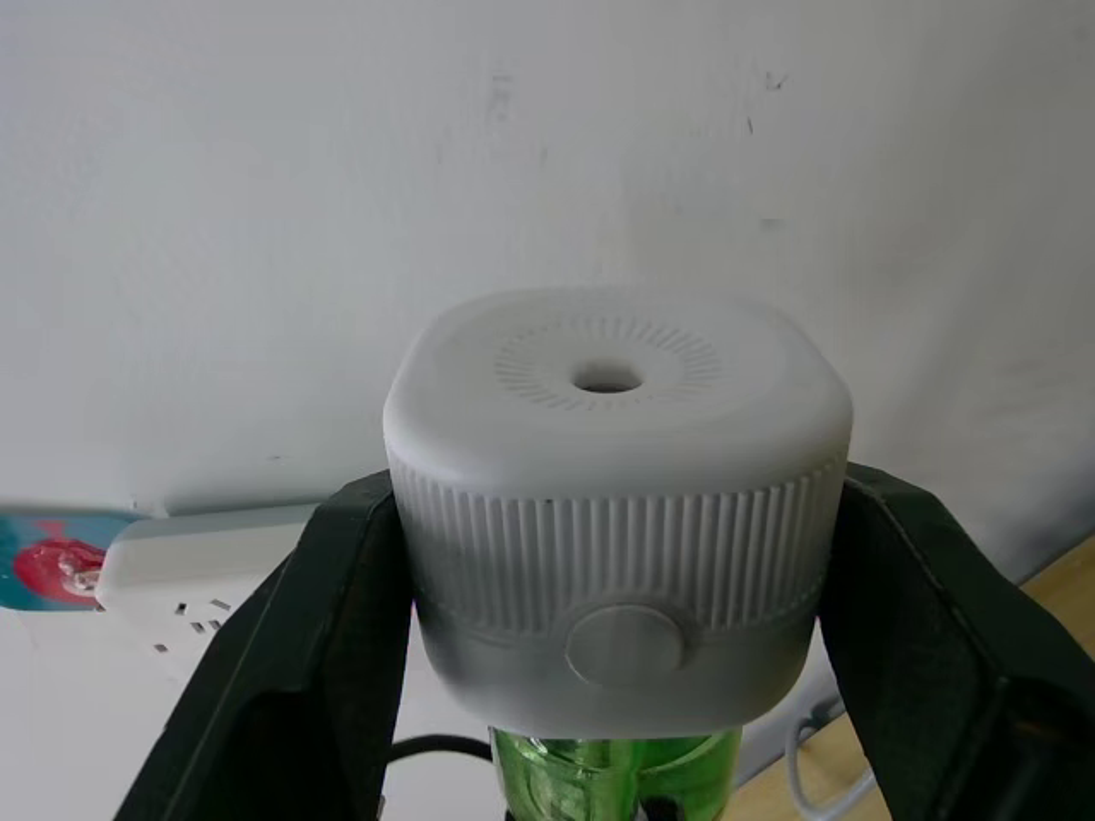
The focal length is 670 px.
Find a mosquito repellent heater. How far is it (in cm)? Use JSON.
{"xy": [616, 495], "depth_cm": 6.7}
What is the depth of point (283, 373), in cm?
19.7
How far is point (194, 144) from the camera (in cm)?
15.6
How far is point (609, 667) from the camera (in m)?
0.076
